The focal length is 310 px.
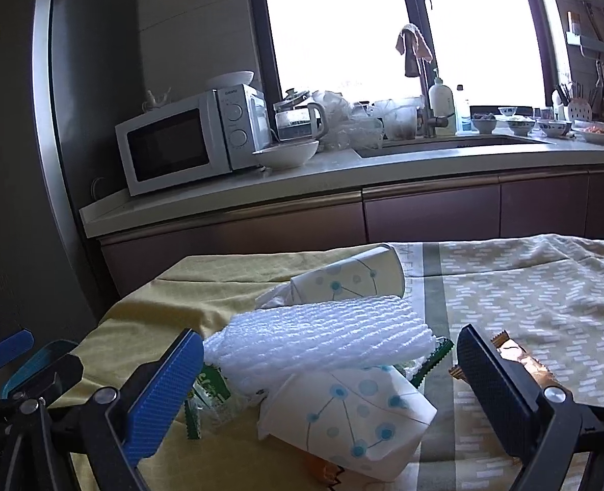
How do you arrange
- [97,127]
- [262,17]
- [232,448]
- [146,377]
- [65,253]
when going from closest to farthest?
1. [146,377]
2. [232,448]
3. [65,253]
4. [97,127]
5. [262,17]

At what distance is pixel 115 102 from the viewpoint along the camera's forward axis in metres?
0.910

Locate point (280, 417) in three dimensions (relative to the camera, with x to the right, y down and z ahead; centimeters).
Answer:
(-1.3, 8.9, 14.4)

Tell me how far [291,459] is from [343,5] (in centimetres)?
146.6

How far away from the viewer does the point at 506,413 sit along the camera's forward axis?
0.063 m

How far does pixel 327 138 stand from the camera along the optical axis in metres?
1.072

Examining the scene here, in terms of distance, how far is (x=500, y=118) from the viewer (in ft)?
3.325

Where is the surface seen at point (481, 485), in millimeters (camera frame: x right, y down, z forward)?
(98, 137, 116)

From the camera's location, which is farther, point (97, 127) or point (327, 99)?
point (327, 99)

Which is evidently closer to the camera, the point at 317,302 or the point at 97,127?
the point at 317,302

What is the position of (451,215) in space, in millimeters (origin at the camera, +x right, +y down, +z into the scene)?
(342, -68, 659)

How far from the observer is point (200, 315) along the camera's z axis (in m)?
0.341

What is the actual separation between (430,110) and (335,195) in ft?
2.146

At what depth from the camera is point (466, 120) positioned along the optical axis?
3.475 ft

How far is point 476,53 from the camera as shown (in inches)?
42.31

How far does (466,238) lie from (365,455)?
66.8 centimetres

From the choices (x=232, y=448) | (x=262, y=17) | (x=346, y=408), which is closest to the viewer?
(x=346, y=408)

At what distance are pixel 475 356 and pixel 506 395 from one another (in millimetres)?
23

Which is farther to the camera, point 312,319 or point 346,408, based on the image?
point 312,319

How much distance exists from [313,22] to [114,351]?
1.344 metres

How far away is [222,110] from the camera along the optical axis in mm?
802

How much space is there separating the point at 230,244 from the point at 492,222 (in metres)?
0.631

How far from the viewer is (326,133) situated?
42.35 inches
